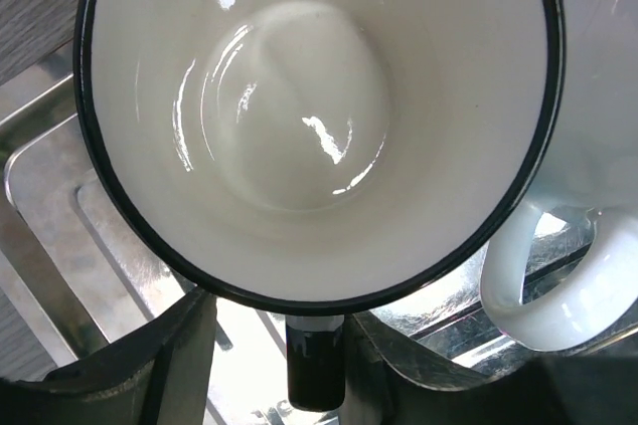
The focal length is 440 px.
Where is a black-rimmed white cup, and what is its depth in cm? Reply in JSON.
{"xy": [317, 133], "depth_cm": 14.2}
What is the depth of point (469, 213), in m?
0.095
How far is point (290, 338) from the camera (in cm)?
12.0
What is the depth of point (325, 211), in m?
0.136
